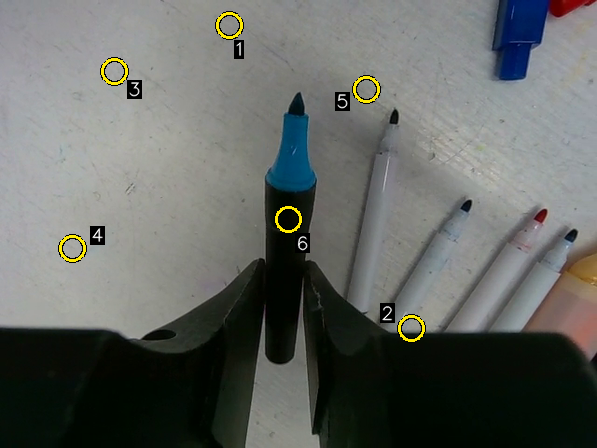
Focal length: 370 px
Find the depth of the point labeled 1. 5.9 inches
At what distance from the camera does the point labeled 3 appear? 6.5 inches
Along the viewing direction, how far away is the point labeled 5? 5.7 inches
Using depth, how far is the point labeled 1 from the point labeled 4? 5.4 inches
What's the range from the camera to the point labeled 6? 4.4 inches
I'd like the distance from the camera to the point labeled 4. 7.5 inches
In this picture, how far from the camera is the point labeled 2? 6.4 inches
